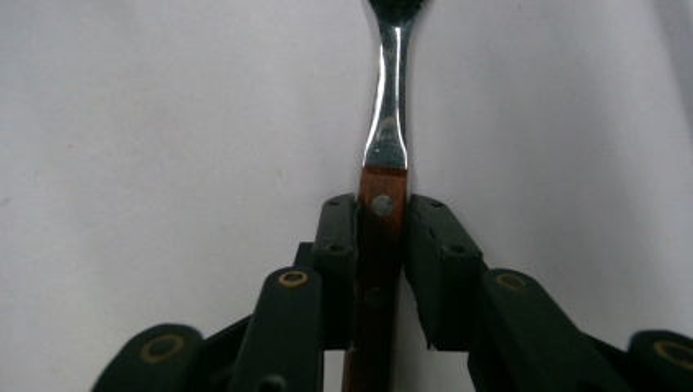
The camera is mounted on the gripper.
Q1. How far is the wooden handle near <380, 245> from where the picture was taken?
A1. From the viewpoint of this photo, the wooden handle near <380, 245> is 3.5 in away.

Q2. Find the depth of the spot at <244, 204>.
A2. From where the picture was taken, the spot at <244, 204> is about 4.2 in away.

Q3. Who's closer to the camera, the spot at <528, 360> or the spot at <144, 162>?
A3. Checking the spot at <528, 360> against the spot at <144, 162>, the one with less depth is the spot at <528, 360>.

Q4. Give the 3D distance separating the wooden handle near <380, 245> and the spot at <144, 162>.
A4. The vector from the wooden handle near <380, 245> to the spot at <144, 162> has a length of 3.0 in.

